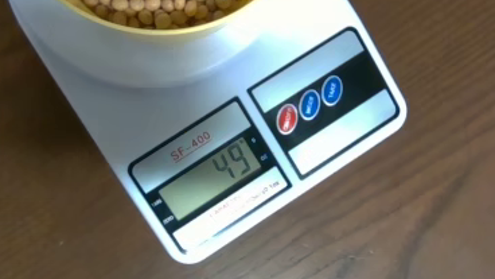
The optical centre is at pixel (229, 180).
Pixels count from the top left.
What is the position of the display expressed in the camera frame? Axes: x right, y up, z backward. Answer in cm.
-1.1, 0.0, -22.5
